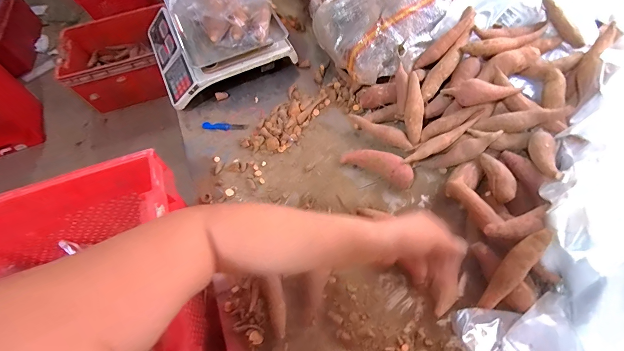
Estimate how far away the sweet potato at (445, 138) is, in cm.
63.0
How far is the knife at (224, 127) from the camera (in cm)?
75.4
